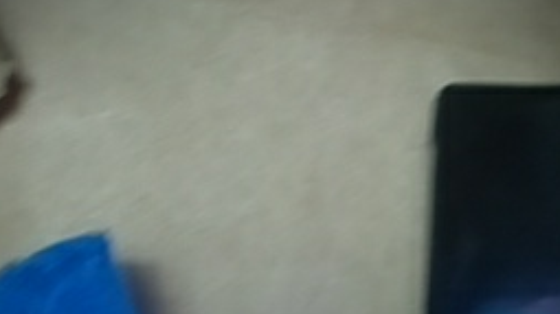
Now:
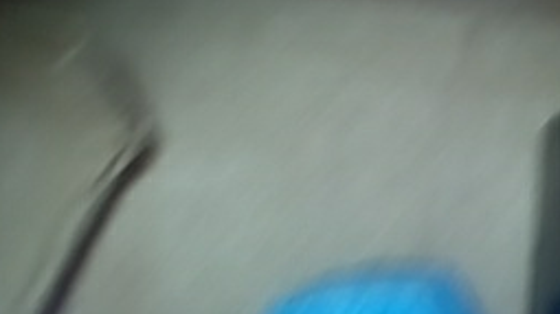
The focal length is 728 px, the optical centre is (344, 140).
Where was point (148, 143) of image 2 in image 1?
[13, 85]
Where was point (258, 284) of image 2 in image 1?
[131, 238]
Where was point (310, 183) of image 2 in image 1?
[191, 132]
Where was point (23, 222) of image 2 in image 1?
out of view
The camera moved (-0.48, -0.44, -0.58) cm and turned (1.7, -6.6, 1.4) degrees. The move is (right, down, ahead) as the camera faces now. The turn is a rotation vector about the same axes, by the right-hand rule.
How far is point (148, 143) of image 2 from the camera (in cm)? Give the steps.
In image 1: (13, 85)
Lens distortion: small
Without the rotation = (13, 85) rotated by (-1.7, 6.6, -1.4) degrees = (109, 115)
Parallax in x = 109 - 148 = -39 px
Pixels from centre = 109 - 344 = -235 px
Depth = (focal length * move right - pixels from centre * move ahead) / parallax = (728 * (-0.48) - (-235) * (-0.58)) / (-39) = (-349.44 - 136.3) / (-39) = -485.74 / (-39) = 12.5 cm
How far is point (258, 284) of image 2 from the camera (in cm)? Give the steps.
In image 1: (131, 238)
Lens distortion: small
Without the rotation = (131, 238) rotated by (-1.7, 6.6, -1.4) degrees = (221, 261)
Parallax in x = 221 - 258 = -37 px
Pixels from centre = 221 - 344 = -123 px
Depth = (focal length * move right - pixels from centre * move ahead) / parallax = (728 * (-0.48) - (-123) * (-0.58)) / (-37) = (-349.44 - 71.34) / (-37) = -420.78 / (-37) = 11.4 cm
